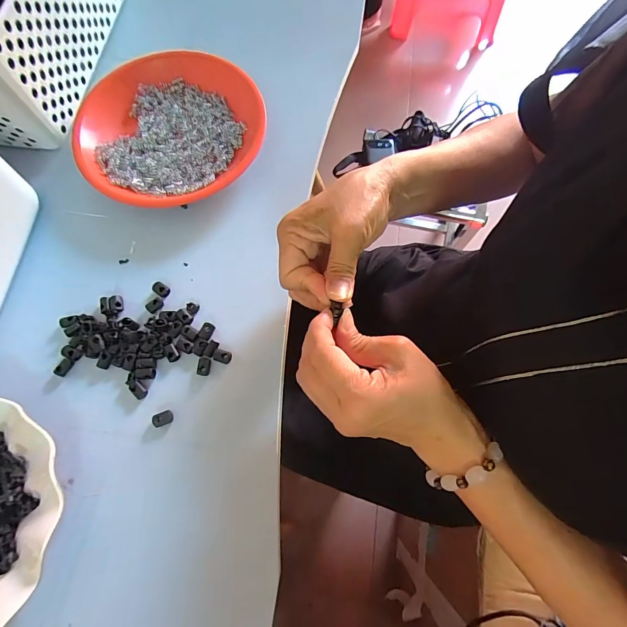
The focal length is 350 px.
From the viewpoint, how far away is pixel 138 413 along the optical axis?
296 mm

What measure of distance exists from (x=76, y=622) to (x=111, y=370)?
17.9 centimetres

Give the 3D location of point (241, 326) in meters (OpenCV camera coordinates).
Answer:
(-0.066, 0.012, 0.323)

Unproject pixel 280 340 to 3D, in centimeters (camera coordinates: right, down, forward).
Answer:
(-3.0, 2.5, 32.2)

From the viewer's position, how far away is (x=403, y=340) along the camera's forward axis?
0.25 m

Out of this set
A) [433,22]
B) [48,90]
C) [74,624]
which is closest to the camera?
[74,624]

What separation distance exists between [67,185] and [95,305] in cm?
14.6

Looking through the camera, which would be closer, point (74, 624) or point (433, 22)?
point (74, 624)

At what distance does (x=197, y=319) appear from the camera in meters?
0.32

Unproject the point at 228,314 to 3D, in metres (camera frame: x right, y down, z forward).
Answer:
(-0.079, 0.001, 0.326)

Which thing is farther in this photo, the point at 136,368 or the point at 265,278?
the point at 265,278

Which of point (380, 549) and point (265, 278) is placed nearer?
point (265, 278)

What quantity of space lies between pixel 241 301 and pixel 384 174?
168 mm

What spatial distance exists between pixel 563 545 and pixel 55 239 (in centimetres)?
49.9

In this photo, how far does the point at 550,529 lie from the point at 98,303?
40.5 cm

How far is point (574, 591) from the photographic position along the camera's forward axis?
243mm

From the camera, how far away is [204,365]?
308 mm

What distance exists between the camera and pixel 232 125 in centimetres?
37.9

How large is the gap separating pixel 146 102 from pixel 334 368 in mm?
379

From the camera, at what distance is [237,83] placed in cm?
37.9

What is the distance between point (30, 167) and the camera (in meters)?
0.37

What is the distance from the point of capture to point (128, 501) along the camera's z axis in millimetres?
273

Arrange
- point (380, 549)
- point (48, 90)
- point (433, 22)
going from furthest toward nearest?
point (433, 22) → point (380, 549) → point (48, 90)
